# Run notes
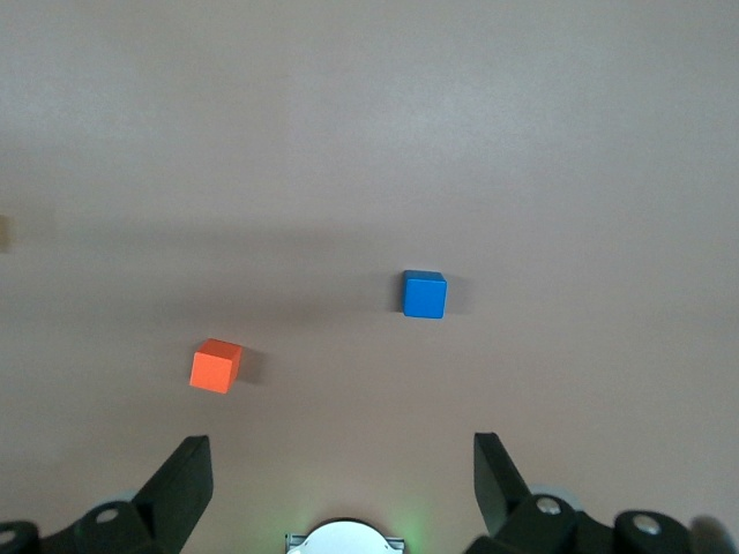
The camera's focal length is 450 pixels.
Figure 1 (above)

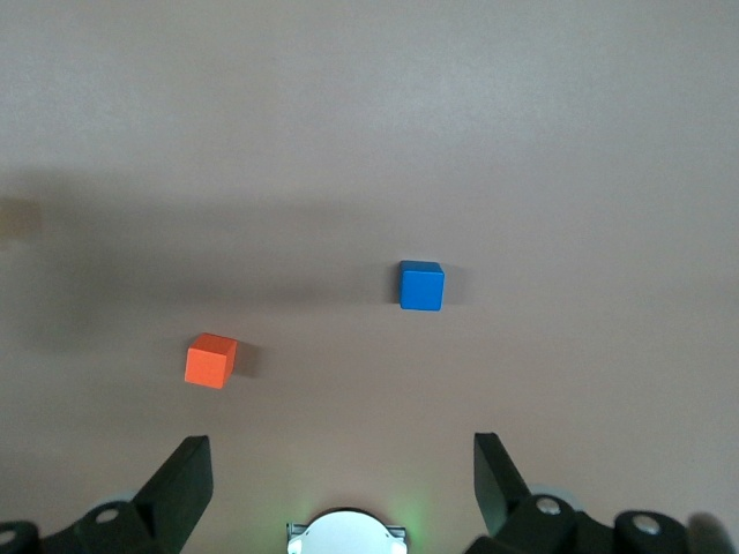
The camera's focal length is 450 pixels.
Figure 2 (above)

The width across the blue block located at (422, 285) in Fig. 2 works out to 5.5 centimetres.
